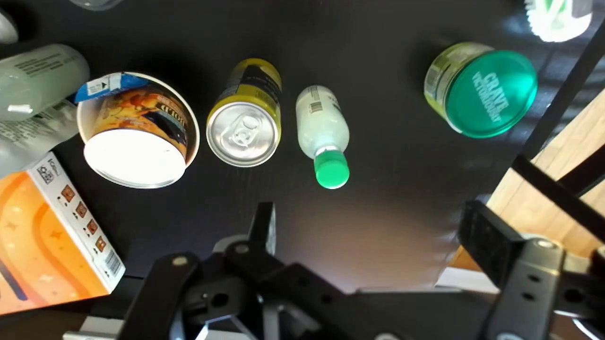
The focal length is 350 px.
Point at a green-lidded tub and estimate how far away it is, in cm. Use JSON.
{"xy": [477, 90], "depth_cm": 33.2}
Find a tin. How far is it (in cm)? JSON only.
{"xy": [142, 127], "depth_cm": 30.4}
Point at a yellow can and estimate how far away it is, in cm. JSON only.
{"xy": [244, 125], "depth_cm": 26.5}
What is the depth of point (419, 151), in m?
0.443
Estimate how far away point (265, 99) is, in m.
0.274
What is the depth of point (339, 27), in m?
0.364
